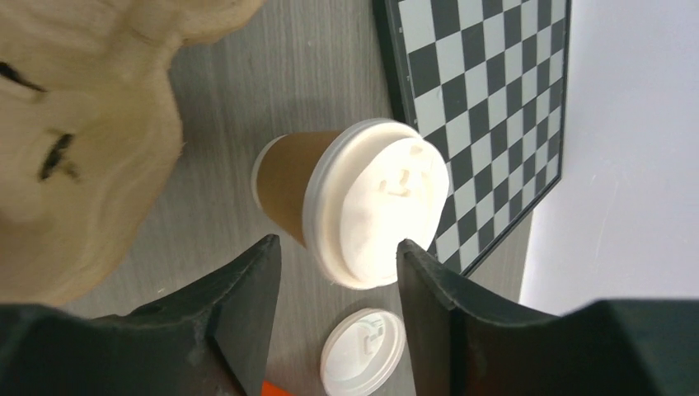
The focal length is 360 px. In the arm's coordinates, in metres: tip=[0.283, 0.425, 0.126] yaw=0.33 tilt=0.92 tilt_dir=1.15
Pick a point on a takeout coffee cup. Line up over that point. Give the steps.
Takeout coffee cup: pixel (363, 202)
Spot straight below the gripper: (313, 235)
Gap right in the image ~ 0.022 m
Gap up in the image ~ 0.014 m
Image right, in the arm's axes = (cos(yaw), sin(yaw)) = (cos(0.33), sin(0.33)) = (0.946, 0.324)
Image up, in the arm's axes = (-sin(yaw), cos(yaw)) = (-0.324, 0.946)
Move = gap right * image right + gap up * image up = 0.022 * (0.946, 0.324) + 0.014 * (-0.324, 0.946) = (0.016, 0.020) m
Goal = tip + move = (0.283, 0.425) + (0.016, 0.020) = (0.299, 0.445) m
Distance to move = sqrt(0.016**2 + 0.020**2) = 0.026 m
Lined up before moving (within 0.02 m)? 0.026 >= 0.02, so no
